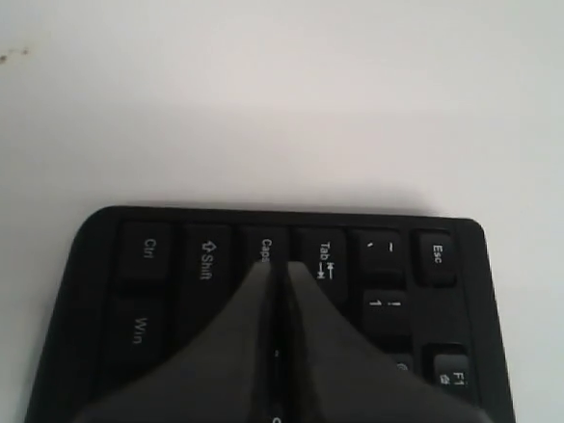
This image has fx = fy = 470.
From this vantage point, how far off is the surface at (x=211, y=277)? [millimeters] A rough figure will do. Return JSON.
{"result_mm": 151}

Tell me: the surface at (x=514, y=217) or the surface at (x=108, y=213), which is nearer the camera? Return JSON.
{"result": "surface at (x=108, y=213)"}

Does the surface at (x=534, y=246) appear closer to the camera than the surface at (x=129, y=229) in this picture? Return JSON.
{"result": false}

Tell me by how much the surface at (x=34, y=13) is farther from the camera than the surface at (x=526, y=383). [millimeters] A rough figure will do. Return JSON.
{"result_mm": 27}

